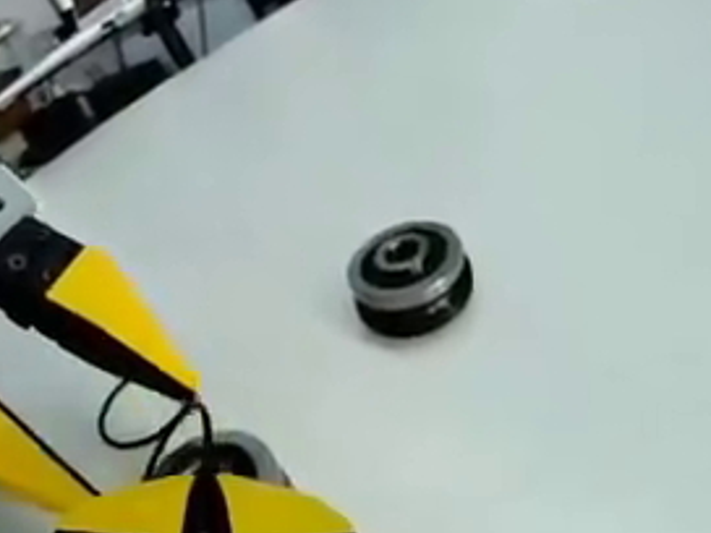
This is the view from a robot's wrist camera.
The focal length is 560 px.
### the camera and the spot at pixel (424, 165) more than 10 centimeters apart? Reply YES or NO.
YES

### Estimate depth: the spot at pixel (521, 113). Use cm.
28.2 centimeters from the camera.

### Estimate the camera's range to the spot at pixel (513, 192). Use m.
The spot at pixel (513, 192) sits about 0.233 meters away.

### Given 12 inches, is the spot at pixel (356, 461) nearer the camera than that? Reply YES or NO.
YES

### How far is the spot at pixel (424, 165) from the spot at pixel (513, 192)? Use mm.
I get 59 millimeters.

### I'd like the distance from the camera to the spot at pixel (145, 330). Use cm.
Somewhere near 13.4 centimeters.

